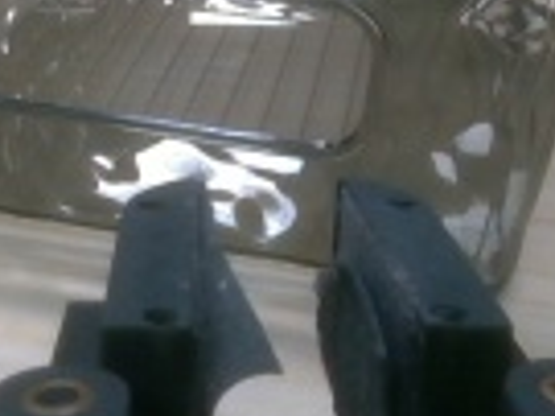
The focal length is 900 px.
So which is further, the spot at pixel <499, 67> or the spot at pixel <261, 269>?
=> I'd go with the spot at pixel <261, 269>.
Can you tell me which is farther away, the spot at pixel <289, 162> or the spot at pixel <376, 208>?
=> Probably the spot at pixel <289, 162>.
The spot at pixel <376, 208> to the spot at pixel <289, 162>, how far?
=> It comes to 3.5 in.
Distance of the spot at pixel <55, 389> from the lens?
=> It's roughly 2.8 in from the lens.
I'd like the distance from the camera to the spot at pixel <495, 208>.
=> Depth: 7.1 in.
how about the spot at pixel <59, 228>, is it farther than 5.2 in from the camera
Answer yes or no.
=> Yes
What's the length of the vector from the spot at pixel <495, 208> to the spot at pixel <59, 228>?
=> Best guess: 3.7 in.
